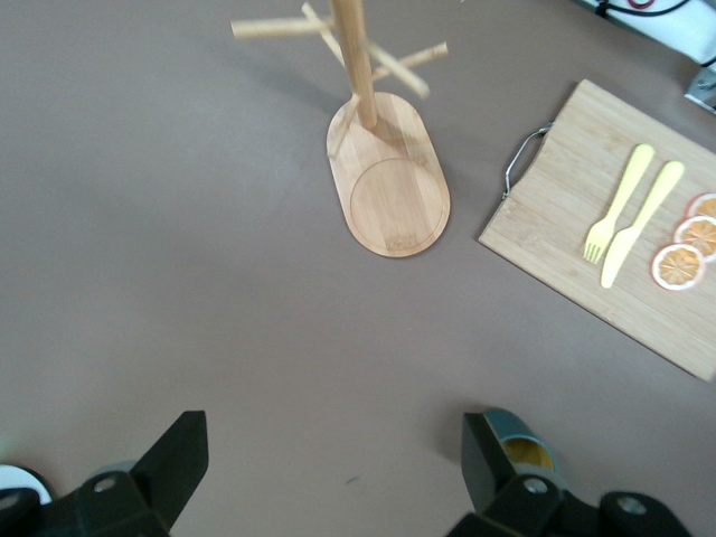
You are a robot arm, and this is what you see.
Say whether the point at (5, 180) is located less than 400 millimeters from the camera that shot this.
no
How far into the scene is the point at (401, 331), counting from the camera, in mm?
573 millimeters
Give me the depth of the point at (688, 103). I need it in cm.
53.9 centimeters
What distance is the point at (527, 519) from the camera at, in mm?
91 millimeters
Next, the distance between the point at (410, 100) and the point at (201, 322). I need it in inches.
16.2 inches
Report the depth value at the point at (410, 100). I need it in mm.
570 millimeters
